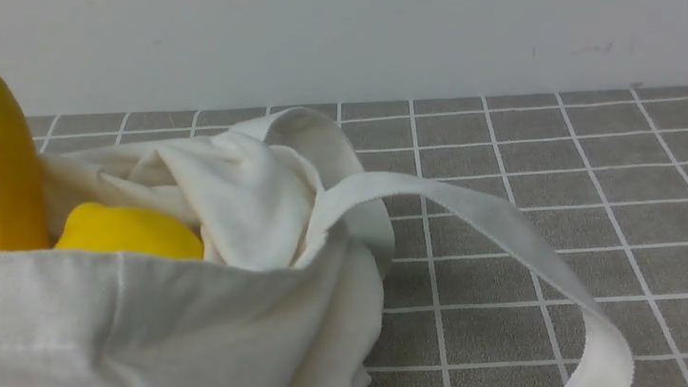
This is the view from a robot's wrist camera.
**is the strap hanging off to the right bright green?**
no, it's white

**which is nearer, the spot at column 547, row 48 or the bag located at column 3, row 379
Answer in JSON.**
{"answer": "bag located at column 3, row 379"}

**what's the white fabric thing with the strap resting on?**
it's resting on a grey surface with a grid of white lines.

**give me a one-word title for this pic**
tote

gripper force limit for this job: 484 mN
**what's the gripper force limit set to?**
484 mN

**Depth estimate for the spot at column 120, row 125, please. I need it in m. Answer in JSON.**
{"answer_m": 0.601}

